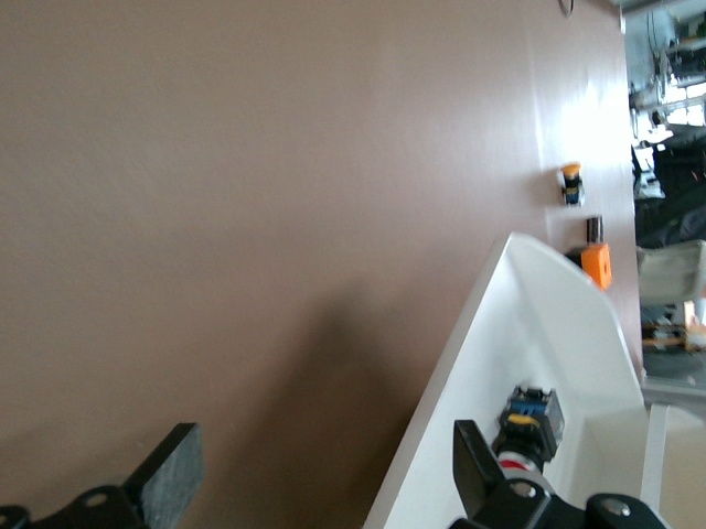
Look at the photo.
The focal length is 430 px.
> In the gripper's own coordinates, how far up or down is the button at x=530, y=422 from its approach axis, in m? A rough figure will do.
Go 0.06 metres down.
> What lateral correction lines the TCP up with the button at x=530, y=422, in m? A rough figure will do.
That's 0.14 metres to the right.
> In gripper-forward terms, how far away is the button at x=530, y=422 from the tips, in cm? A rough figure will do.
About 14 centimetres, forward only.
